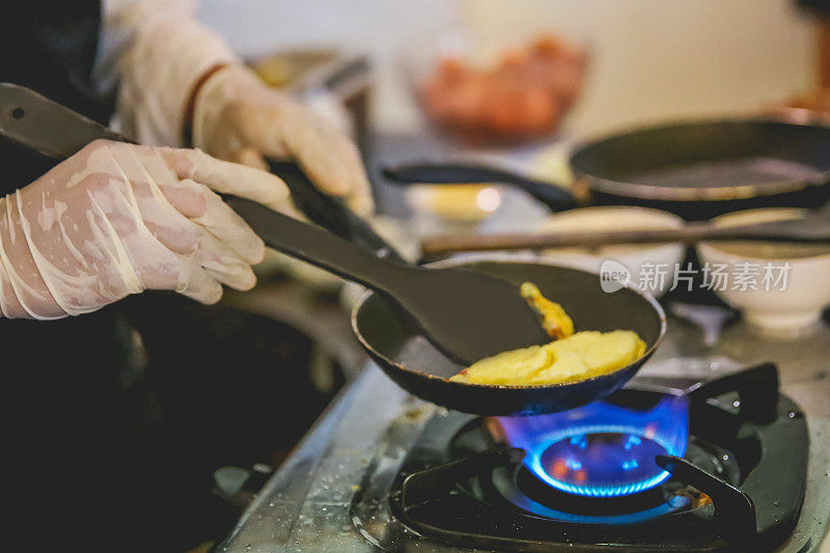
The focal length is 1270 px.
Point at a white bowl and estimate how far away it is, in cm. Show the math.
Position in the image: (621, 252)
Edges: (540, 224), (682, 257)
Apparent size = sqrt((682 - 540)^2 + (257 - 224)^2) = 146 px
Physical size ≈ 10.1 cm
Depth = focal length * physical size / apparent size = 1270 * 10.1 / 146 = 87.9 cm
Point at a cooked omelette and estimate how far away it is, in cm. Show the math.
Position in the image: (556, 353)
Edges: (452, 378), (641, 340)
Apparent size = sqrt((641 - 452)^2 + (378 - 340)^2) = 193 px
Physical size ≈ 10.7 cm
Depth = focal length * physical size / apparent size = 1270 * 10.7 / 193 = 70.4 cm
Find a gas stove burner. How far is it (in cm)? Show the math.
Position in the image: (616, 470)
Edges: (389, 495), (806, 454)
Apparent size = sqrt((806 - 389)^2 + (495 - 454)^2) = 419 px
Physical size ≈ 22.5 cm
Depth = focal length * physical size / apparent size = 1270 * 22.5 / 419 = 68.2 cm
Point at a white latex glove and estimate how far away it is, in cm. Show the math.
Position in the image: (276, 133)
Edges: (199, 91), (369, 189)
Apparent size = sqrt((369 - 199)^2 + (189 - 91)^2) = 196 px
Physical size ≈ 14.1 cm
Depth = focal length * physical size / apparent size = 1270 * 14.1 / 196 = 91.4 cm
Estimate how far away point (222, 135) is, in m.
0.94
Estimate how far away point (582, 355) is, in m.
0.70
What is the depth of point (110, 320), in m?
0.81
